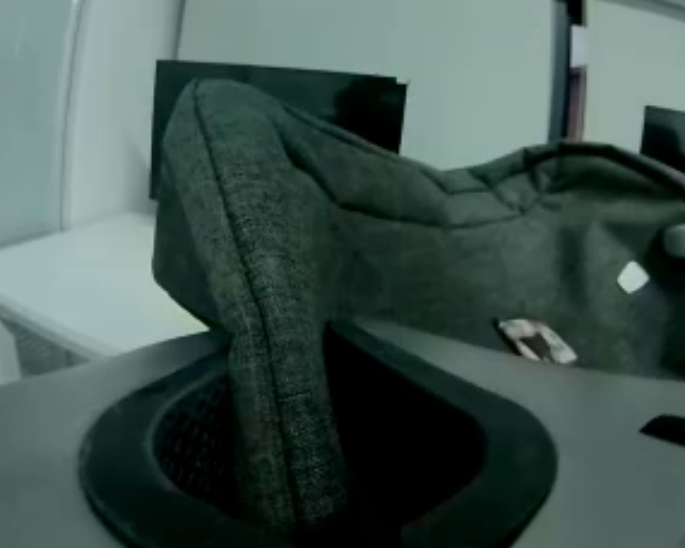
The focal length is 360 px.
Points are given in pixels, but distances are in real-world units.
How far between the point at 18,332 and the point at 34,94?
1.800 ft

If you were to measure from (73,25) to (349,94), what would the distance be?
756 millimetres

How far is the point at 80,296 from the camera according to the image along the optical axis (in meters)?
0.577

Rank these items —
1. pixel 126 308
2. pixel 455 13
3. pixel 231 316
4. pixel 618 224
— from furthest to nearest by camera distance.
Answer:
pixel 455 13, pixel 126 308, pixel 618 224, pixel 231 316

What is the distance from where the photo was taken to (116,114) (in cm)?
86.9

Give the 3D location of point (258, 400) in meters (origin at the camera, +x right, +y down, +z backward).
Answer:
(-0.021, 0.033, -0.096)

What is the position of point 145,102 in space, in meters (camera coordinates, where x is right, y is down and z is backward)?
(-0.644, -0.525, -0.974)

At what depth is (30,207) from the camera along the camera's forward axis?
71.1 cm

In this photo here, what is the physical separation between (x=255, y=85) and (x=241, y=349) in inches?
30.29

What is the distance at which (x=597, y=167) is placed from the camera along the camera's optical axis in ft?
0.953

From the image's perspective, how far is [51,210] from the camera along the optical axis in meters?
0.778

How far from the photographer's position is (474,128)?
1039 millimetres

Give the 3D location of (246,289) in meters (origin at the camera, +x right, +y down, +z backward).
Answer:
(-0.026, 0.005, -0.102)

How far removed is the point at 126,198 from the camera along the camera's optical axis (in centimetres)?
102.6

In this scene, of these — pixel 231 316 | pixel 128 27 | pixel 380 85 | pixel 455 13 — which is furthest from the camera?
pixel 455 13

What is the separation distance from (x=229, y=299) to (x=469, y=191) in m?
0.261

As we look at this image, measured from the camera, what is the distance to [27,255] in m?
0.643

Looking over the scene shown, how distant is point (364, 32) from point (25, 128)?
1.002 m

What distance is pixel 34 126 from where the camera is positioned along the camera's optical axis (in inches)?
25.24

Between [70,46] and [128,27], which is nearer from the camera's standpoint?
[70,46]

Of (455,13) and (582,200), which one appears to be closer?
(582,200)

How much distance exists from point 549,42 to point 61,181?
4.998 feet
